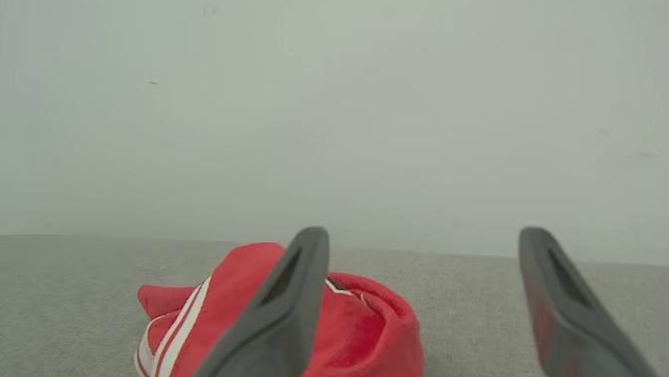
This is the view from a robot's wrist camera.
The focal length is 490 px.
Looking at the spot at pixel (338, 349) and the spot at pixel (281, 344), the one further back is the spot at pixel (338, 349).
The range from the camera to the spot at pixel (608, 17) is 504 millimetres.
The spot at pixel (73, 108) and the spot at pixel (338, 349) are 714 millimetres apart.
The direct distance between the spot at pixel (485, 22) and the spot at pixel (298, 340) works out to 548 millimetres.
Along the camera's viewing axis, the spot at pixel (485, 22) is 552 millimetres out.
